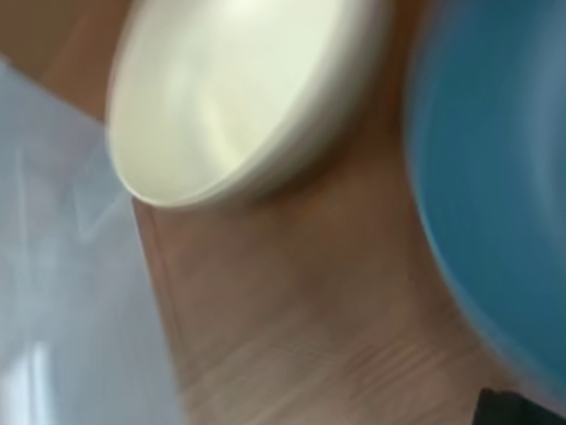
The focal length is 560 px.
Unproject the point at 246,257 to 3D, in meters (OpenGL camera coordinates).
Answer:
(-0.020, -0.024, -0.303)

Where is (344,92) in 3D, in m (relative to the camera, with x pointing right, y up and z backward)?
(0.027, 0.054, -0.253)

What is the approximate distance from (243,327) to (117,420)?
77mm

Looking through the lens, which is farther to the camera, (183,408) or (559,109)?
(183,408)

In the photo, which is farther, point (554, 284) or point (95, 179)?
point (95, 179)

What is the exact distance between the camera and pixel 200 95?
37.2 cm

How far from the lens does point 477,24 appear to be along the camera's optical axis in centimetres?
20.7

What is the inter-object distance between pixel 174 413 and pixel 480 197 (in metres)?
0.195

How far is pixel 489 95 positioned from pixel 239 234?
152 millimetres

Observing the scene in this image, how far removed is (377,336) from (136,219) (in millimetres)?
210

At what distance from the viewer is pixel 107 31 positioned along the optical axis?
524 millimetres

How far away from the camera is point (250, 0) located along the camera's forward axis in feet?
1.190

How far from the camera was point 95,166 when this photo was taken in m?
0.376

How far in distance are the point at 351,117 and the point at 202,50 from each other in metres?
0.148

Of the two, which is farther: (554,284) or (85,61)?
(85,61)

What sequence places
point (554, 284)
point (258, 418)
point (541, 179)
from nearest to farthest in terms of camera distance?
point (554, 284) → point (541, 179) → point (258, 418)

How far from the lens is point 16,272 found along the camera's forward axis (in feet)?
0.833

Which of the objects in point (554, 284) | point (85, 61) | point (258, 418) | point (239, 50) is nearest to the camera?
point (554, 284)

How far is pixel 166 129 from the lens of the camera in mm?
357

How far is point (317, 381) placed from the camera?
0.250 m

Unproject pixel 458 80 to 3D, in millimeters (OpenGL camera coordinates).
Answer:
(61, 47, -205)

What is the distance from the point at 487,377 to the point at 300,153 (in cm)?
12.0

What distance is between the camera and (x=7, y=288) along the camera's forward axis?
0.798 ft
